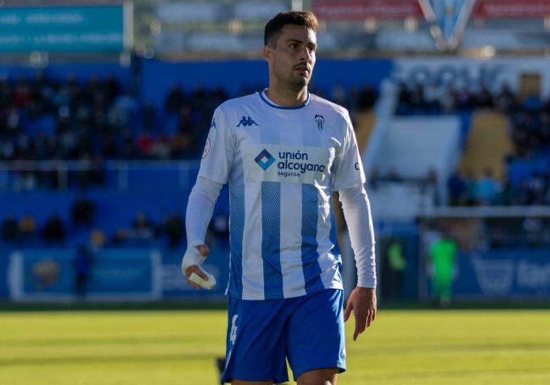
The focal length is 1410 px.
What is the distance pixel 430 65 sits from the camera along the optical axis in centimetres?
4897

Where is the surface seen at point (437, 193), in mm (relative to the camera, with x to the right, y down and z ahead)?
(4416, 19, 38312)

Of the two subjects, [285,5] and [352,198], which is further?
[285,5]

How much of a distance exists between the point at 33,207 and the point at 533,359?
25.4 m

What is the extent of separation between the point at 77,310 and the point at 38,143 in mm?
12800

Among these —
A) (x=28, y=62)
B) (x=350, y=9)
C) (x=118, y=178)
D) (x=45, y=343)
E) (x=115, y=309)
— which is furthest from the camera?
(x=28, y=62)

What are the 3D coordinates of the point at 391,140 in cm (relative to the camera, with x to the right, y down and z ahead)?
(369, -165, 4484)

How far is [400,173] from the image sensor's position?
142 ft

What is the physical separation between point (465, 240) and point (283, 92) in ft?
94.2

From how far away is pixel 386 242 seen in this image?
1356 inches

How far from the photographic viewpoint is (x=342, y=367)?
274 inches

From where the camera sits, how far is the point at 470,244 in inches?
1391

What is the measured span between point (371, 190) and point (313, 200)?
30630 millimetres

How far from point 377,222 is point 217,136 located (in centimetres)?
2784

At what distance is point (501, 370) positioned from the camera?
48.8ft

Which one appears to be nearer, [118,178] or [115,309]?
[115,309]

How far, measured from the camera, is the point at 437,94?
156 feet

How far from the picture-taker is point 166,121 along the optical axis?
45.8m

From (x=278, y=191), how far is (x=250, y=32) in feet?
147

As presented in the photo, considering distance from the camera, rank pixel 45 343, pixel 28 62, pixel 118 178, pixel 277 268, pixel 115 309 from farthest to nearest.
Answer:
pixel 28 62, pixel 118 178, pixel 115 309, pixel 45 343, pixel 277 268

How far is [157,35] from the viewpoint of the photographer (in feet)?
169

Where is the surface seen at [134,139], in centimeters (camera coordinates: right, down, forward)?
(-437, -167, 4412)

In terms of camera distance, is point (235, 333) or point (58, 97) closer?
point (235, 333)
